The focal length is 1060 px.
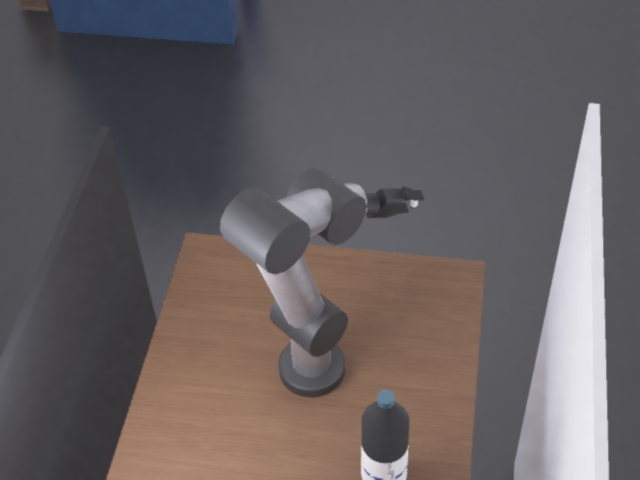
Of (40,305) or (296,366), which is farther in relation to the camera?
(296,366)

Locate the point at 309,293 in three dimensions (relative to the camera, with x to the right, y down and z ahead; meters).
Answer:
(-0.020, 0.102, 2.011)

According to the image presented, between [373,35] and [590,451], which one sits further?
[373,35]

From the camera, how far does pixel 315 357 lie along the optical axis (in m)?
2.185

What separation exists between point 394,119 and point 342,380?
81.84 inches

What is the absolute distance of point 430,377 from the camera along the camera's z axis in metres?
2.268

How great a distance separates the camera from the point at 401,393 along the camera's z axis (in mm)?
2244

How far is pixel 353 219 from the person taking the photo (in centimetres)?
205.6

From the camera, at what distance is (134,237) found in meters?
2.618

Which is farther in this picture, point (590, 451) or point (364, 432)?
point (364, 432)

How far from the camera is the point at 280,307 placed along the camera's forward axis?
205.2 centimetres

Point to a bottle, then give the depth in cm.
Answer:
(385, 439), 190.0 cm

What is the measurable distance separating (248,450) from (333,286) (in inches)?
18.20

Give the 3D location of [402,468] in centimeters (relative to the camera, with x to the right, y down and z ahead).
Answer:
(15.6, 43.2, 200.2)

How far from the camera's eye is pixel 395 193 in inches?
84.01

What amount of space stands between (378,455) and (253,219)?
0.501 metres

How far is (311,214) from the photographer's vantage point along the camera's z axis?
1.930m

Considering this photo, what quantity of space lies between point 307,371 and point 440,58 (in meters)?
2.486
